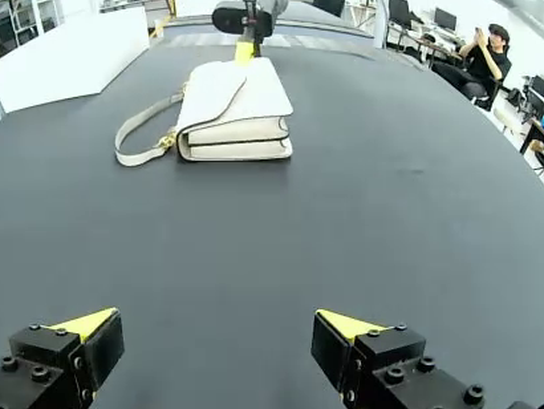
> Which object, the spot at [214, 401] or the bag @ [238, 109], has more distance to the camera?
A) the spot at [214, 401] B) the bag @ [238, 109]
B
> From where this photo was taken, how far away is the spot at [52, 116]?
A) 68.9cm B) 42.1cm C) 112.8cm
B
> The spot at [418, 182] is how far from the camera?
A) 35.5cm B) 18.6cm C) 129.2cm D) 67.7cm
A
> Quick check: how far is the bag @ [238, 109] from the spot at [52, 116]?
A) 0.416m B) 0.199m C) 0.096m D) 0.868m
A
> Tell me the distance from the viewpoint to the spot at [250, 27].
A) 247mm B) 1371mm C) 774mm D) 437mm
D
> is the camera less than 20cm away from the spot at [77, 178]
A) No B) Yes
A
